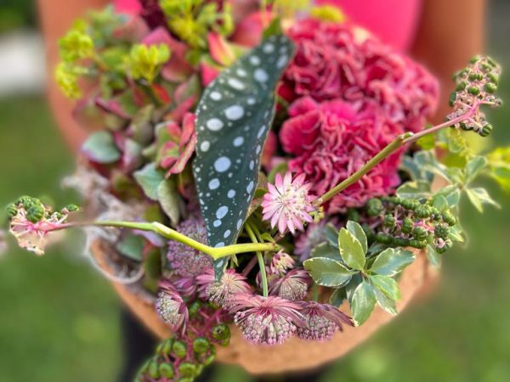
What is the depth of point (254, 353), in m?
0.52
